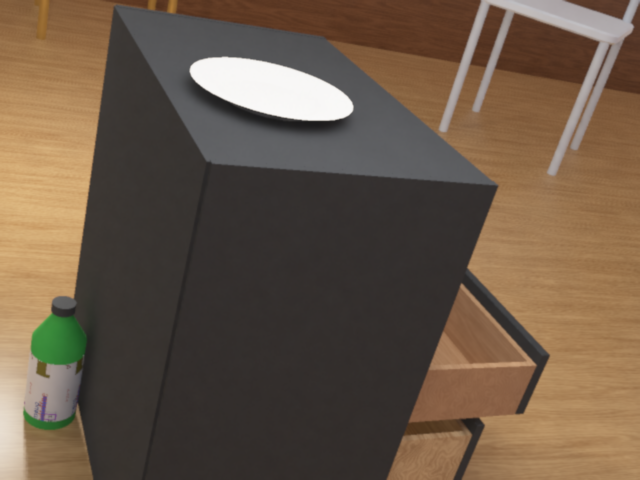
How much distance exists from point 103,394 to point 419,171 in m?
0.496

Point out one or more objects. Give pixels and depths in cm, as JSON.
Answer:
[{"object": "bottle", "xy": [55, 368], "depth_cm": 106.4}]

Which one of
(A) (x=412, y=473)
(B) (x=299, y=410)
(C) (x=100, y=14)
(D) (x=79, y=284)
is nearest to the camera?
(B) (x=299, y=410)

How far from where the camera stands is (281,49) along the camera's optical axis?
3.446ft

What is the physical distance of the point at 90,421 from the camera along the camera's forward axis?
108.2 centimetres

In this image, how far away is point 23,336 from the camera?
127.0 centimetres

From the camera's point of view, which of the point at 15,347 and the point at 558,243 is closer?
the point at 15,347

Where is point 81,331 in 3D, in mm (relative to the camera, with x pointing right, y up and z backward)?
(-311, -119, -1083)

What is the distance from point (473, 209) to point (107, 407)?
0.499m

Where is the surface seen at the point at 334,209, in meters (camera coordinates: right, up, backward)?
(0.013, 0.027, -0.745)

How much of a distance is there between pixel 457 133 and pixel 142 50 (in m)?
1.978

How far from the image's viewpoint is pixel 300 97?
88.0cm

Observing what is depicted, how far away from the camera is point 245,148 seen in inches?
28.53

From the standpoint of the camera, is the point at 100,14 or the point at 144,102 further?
the point at 100,14

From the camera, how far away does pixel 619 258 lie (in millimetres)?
2150

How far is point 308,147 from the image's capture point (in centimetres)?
76.6

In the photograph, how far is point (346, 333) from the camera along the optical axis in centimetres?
82.9

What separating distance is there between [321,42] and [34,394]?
1.989 ft
